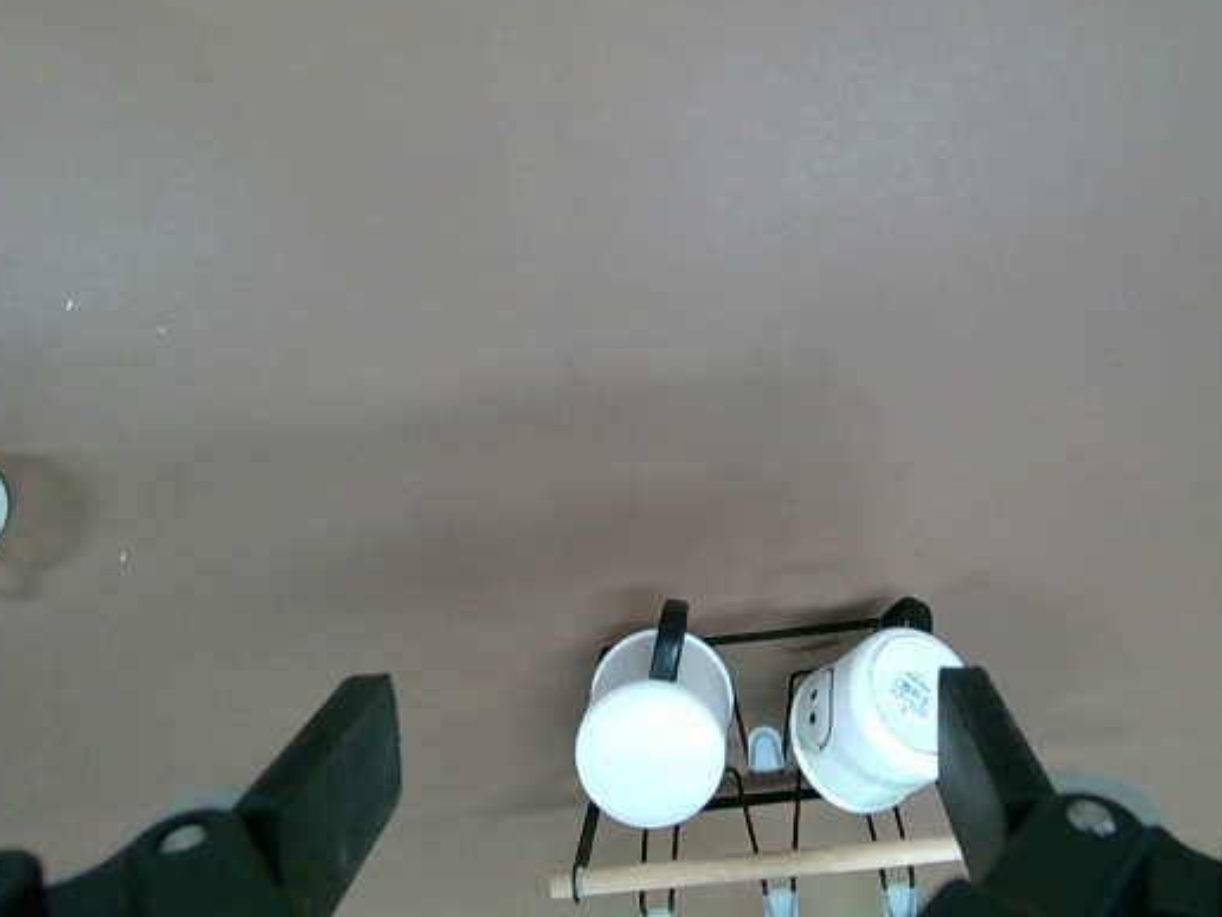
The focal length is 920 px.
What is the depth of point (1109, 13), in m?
0.612
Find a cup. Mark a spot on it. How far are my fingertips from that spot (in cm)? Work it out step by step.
Where the fingertips would meet: pixel (670, 685), depth ≈ 16.4 cm
Cup: pixel (664, 693), depth ≈ 52.0 cm
Forward = object depth − fingertip depth = 52.0 − 16.4 = 35.6 cm
Right of the fingertips ≈ -2.7 cm
Down from the fingertips ≈ 13.4 cm
Distance = √(forward² + right² + down²) = √(35.6² + (-2.7)² + 13.4²) = 38.1 cm
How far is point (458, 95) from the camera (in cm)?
61.7
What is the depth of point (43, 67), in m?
0.613
